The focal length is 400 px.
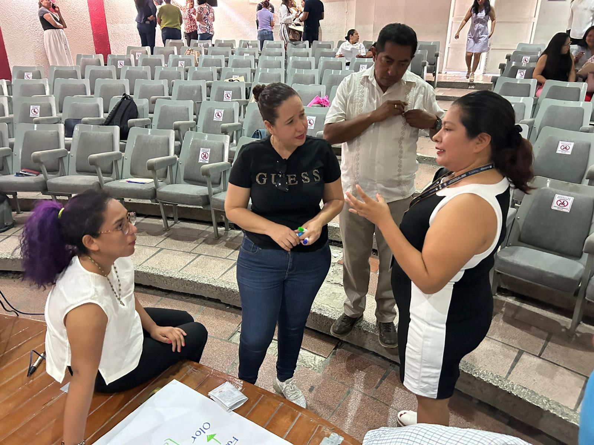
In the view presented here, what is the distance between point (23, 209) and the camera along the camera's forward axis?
13.3 feet

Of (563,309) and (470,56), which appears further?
(470,56)

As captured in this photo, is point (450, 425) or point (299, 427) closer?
point (299, 427)

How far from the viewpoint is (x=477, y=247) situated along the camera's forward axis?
3.35 feet

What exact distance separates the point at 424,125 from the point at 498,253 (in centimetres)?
109

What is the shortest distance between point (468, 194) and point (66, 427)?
4.07 feet

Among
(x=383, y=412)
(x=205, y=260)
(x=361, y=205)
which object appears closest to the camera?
(x=361, y=205)

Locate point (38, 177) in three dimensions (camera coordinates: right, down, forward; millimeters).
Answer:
(-2325, -409, 3596)

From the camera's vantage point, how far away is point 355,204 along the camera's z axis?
44.1 inches

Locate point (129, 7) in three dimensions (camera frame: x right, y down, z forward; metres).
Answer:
(-4.37, -5.60, 10.44)

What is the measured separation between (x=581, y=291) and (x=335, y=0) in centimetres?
1001

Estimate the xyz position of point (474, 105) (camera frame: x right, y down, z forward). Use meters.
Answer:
(0.46, -0.30, 1.04)

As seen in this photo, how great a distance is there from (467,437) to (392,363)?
1599 millimetres

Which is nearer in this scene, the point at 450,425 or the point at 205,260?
the point at 450,425

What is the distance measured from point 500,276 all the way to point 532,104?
6.98 ft

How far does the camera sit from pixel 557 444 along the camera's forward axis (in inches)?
64.7

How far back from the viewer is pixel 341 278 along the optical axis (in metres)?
2.69

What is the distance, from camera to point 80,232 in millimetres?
1166

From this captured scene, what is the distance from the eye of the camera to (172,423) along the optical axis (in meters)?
1.20

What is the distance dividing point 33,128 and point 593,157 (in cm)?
486

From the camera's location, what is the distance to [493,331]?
7.06 ft

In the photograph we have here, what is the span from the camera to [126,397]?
134 centimetres

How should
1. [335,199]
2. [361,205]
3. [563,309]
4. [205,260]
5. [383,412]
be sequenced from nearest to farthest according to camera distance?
1. [361,205]
2. [335,199]
3. [383,412]
4. [563,309]
5. [205,260]
